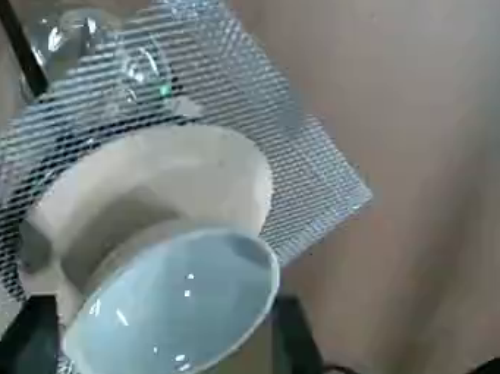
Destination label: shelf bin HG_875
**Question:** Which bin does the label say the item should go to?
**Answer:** Bin HG_875

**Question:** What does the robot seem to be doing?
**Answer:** It seems to be holding a shiny white dish, perhaps to place it or pick it up.

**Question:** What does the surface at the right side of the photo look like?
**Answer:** It is a plain, brownish surface that looks like a tabletop.

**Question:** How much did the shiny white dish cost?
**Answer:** I can't tell the price of the dish from a photo.

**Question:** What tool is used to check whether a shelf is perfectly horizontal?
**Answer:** A spirit level

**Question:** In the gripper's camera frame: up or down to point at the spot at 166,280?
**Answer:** up

